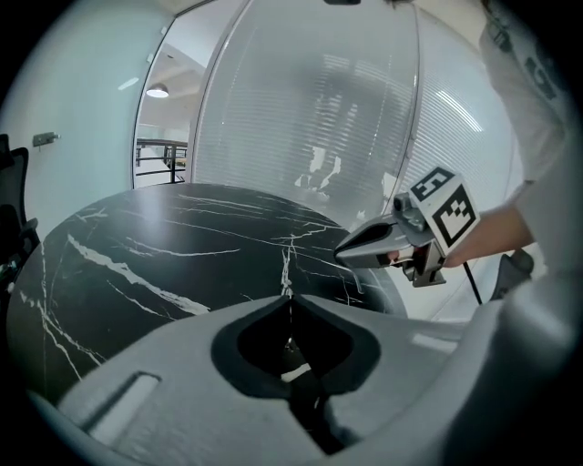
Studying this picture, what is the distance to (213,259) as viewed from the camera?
0.183 meters

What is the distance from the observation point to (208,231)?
0.240m

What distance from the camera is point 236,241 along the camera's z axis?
0.781 ft

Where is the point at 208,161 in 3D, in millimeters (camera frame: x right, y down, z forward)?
(-471, -395, 658)

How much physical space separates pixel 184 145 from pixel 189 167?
4.845 feet

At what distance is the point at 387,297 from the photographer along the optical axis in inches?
7.79

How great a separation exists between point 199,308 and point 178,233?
162 millimetres

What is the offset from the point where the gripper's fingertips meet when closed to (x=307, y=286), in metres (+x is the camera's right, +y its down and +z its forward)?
(0.014, 0.025, 0.078)

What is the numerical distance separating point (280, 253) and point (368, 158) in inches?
24.05

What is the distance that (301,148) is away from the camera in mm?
577

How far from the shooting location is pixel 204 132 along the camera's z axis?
23.36 inches

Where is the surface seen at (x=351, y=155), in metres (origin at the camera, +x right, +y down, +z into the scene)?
(0.271, -0.349, 0.553)

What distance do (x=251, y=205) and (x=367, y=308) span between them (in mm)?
405

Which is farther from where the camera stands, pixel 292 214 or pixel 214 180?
pixel 214 180

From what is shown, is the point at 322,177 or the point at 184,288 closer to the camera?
the point at 184,288

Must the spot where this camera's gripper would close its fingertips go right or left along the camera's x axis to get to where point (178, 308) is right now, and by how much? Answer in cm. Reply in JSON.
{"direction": "left", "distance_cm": 12.5}

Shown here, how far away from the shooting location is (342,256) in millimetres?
186

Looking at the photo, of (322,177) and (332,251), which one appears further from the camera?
(322,177)

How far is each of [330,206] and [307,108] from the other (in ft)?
1.564

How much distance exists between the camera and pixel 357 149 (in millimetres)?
539

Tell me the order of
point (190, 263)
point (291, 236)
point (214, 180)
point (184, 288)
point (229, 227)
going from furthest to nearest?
point (214, 180)
point (291, 236)
point (229, 227)
point (190, 263)
point (184, 288)

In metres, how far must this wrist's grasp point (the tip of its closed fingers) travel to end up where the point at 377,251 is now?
0.107

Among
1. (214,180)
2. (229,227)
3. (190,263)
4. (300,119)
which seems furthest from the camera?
(214,180)

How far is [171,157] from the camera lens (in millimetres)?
1346

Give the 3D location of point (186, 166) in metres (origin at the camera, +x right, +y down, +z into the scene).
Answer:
(-0.633, -0.394, 0.662)

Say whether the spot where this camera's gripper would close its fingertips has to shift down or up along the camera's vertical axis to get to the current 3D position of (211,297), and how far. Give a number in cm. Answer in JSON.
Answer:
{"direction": "down", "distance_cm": 2.1}

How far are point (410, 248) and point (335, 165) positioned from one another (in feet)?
1.846
